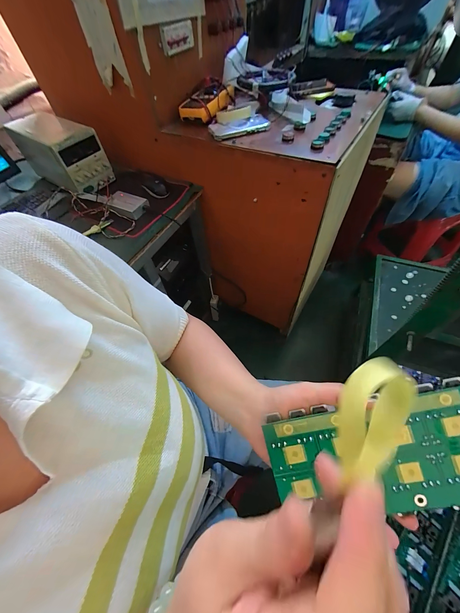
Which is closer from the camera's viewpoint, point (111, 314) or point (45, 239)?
point (45, 239)

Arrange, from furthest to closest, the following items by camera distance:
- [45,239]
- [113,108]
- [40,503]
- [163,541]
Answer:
1. [113,108]
2. [163,541]
3. [45,239]
4. [40,503]

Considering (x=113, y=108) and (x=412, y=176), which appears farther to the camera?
(x=412, y=176)

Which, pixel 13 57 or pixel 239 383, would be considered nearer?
pixel 239 383

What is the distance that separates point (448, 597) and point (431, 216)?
3.961 ft

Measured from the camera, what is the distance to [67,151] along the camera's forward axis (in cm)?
65.4

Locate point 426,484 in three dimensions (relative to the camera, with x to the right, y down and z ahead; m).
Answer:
(0.166, 0.151, 0.198)

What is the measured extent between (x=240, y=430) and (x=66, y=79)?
3.298 ft

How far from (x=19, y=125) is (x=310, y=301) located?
1492 millimetres

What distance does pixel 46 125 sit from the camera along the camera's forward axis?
2.716 ft

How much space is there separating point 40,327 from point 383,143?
117.5 centimetres

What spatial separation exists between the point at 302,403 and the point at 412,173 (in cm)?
117.2

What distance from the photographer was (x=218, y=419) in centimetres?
47.2

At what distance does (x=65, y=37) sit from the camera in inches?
22.71

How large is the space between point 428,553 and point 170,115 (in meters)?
1.117

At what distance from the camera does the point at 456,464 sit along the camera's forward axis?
0.196 m

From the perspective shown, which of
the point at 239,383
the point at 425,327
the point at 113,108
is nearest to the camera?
the point at 239,383

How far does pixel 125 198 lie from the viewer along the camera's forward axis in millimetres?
652

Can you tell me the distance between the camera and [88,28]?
0.537 m

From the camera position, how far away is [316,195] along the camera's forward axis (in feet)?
1.825

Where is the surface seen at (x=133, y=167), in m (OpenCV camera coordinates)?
(-0.324, -0.468, 0.788)

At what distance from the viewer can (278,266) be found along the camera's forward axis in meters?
0.826

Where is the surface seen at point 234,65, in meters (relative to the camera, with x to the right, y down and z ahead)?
(0.013, -0.659, 0.639)
